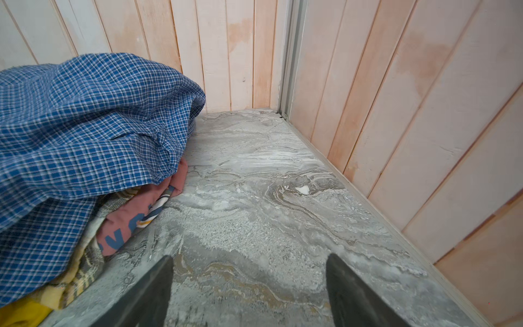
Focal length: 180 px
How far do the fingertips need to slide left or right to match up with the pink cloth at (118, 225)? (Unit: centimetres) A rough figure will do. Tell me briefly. About 13 centimeters left, I think.
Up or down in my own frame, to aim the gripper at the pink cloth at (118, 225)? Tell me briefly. It's down.
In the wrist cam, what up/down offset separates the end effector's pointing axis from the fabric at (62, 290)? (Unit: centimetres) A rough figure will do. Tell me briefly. Roughly 9 centimeters down.
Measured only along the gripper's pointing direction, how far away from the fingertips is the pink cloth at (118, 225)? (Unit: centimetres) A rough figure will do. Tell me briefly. Approx. 8 centimeters.
